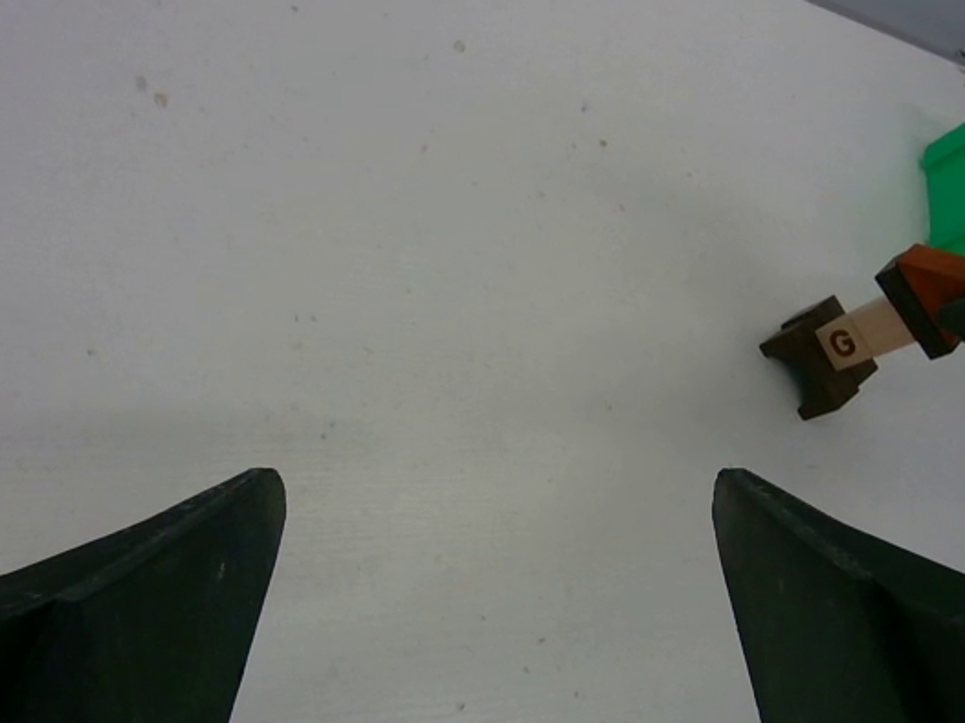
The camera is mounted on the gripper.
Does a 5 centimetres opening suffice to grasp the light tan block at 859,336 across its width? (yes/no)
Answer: yes
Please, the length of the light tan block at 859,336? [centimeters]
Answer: 5.0 centimetres
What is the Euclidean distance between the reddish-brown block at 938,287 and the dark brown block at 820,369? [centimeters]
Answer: 8.9 centimetres
